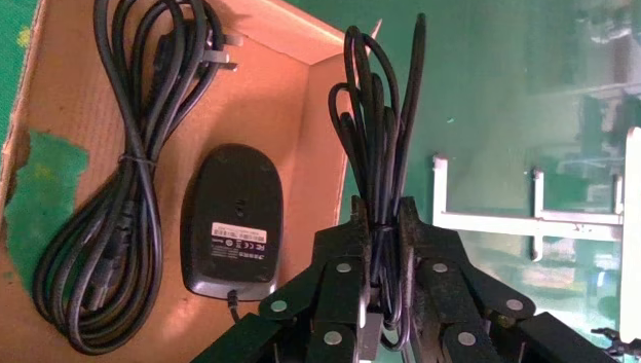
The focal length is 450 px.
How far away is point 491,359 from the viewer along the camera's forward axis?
0.08m

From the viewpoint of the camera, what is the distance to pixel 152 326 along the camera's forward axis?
276 millimetres

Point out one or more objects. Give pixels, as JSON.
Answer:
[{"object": "thin mouse cable", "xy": [381, 126]}, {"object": "power cord", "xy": [124, 168]}]

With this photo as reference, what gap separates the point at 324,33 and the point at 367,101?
0.17 metres

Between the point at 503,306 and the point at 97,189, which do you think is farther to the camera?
the point at 97,189

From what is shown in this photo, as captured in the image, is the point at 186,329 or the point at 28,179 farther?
the point at 186,329

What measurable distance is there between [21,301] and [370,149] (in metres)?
0.20

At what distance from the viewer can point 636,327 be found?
1.13 m

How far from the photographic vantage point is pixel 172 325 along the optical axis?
0.28 metres

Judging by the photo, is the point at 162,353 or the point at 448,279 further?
the point at 162,353

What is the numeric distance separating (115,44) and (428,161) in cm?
123.6

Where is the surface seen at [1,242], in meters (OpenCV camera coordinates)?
(-0.156, 0.030, 0.229)

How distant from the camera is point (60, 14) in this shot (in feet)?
0.81

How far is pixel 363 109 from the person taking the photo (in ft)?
0.50

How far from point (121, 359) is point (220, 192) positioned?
0.11 m

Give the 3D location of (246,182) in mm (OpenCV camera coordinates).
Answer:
(-48, 1, 299)

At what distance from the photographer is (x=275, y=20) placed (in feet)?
0.96

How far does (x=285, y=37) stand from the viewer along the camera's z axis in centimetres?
31.4
